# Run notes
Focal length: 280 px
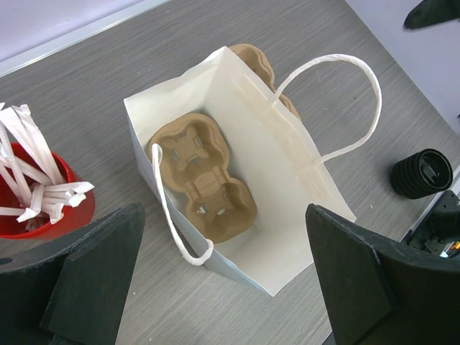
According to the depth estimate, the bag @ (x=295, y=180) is 32.6 centimeters from the camera.
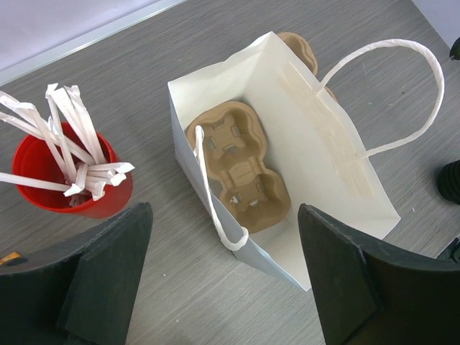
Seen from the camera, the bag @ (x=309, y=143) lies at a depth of 32.8 centimeters.
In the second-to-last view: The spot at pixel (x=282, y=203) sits 38.1 centimeters from the camera.
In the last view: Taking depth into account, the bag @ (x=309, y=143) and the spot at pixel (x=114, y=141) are 33.1 centimeters apart.
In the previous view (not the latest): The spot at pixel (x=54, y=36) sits 51.1 centimeters from the camera.
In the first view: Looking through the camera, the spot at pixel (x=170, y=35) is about 56.9 centimeters away.
